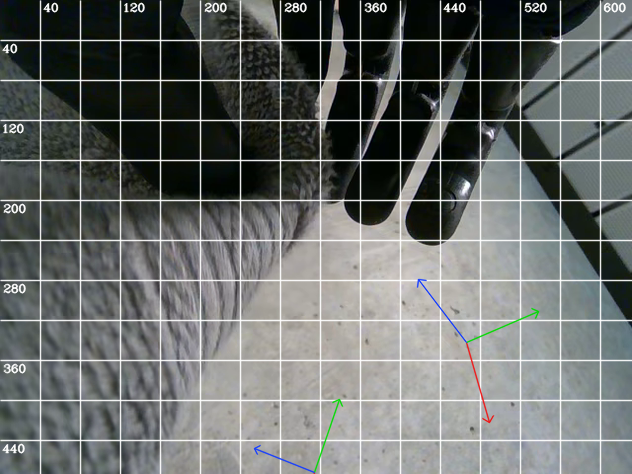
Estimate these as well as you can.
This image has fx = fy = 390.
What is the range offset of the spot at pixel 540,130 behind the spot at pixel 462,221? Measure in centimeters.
Around 117.4 centimetres.

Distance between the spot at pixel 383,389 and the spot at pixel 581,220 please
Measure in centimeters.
Around 167.7 centimetres.

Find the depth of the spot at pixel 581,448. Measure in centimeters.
Around 77.2 centimetres.

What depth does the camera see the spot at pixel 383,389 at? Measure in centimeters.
Around 60.1 centimetres.

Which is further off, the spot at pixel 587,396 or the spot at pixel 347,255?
The spot at pixel 587,396.

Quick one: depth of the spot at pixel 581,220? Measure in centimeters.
Around 179.3 centimetres.

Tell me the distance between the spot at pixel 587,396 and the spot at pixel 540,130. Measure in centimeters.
Around 166.6 centimetres.

